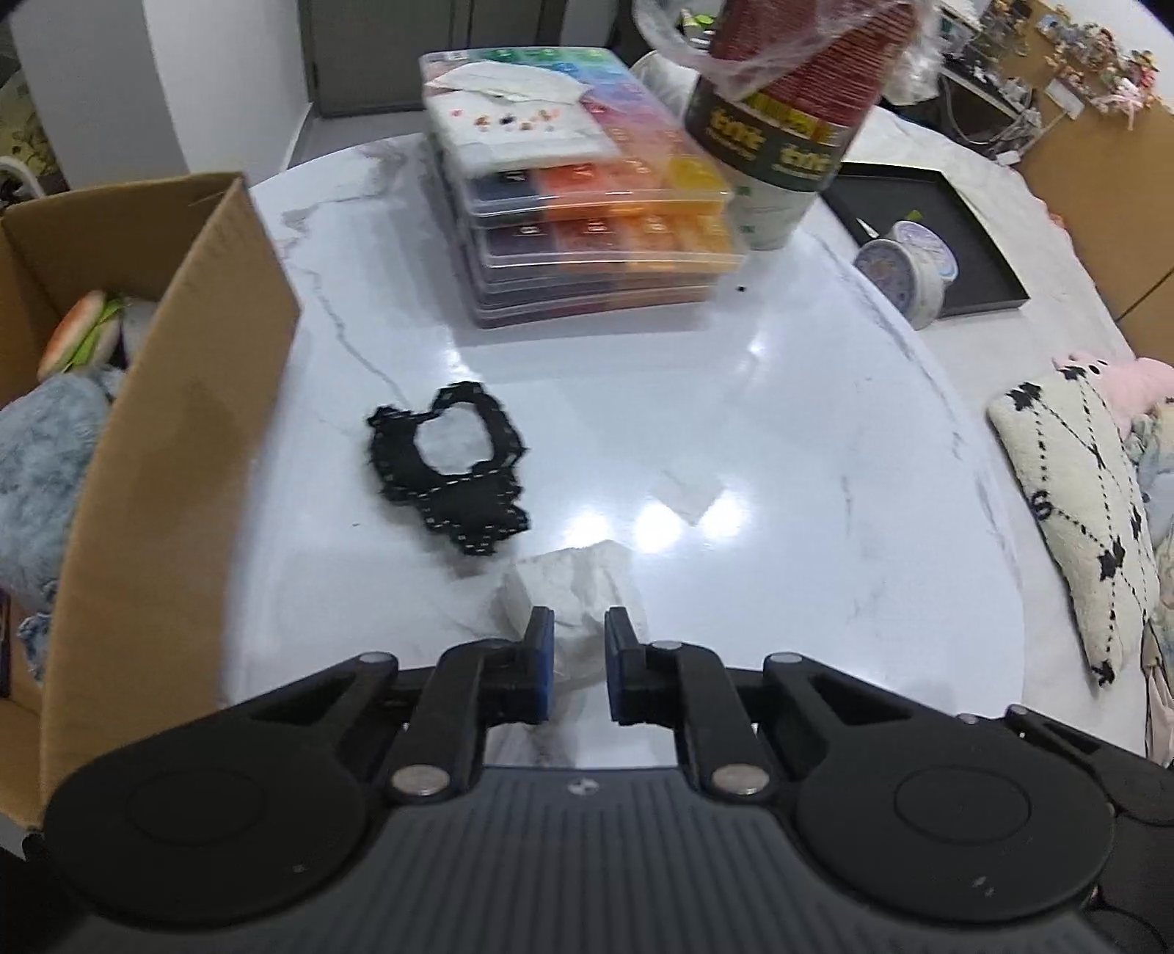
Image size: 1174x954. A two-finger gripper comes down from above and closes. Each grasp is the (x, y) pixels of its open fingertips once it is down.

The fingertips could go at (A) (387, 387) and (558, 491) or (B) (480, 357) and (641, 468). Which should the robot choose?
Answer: A

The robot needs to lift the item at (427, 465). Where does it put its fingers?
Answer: [[361, 513], [545, 444]]

